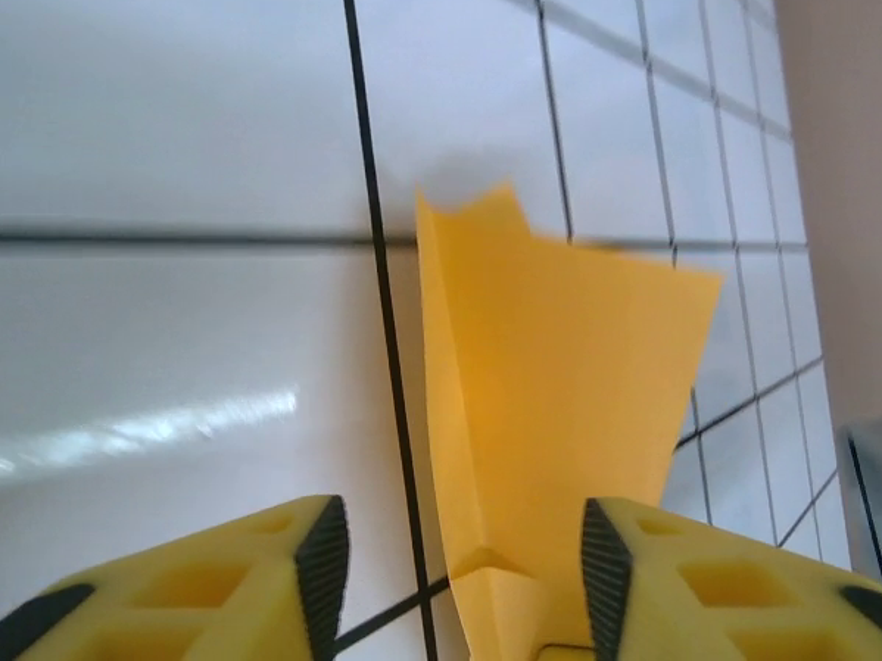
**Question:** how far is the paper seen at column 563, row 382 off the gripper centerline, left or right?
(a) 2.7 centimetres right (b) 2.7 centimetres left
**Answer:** a

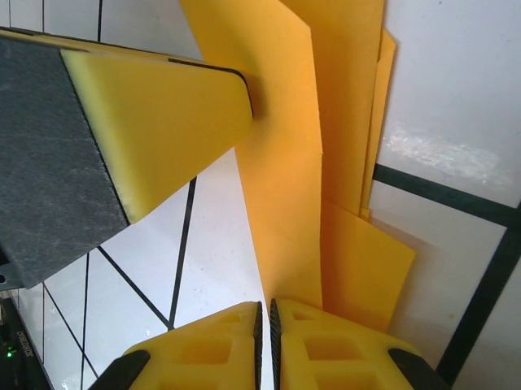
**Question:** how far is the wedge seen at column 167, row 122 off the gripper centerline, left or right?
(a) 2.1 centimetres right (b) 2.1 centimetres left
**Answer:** b

